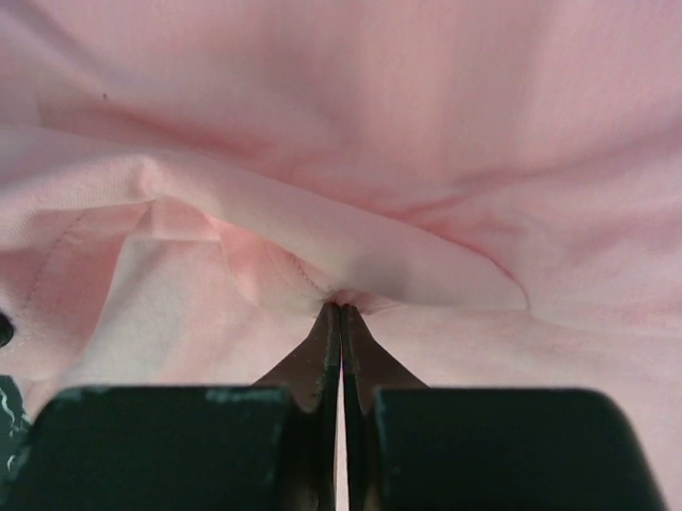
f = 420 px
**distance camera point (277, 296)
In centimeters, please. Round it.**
15cm.

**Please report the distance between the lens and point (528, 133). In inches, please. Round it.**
5in.

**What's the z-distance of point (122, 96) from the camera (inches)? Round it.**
5in.

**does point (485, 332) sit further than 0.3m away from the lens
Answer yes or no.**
No.

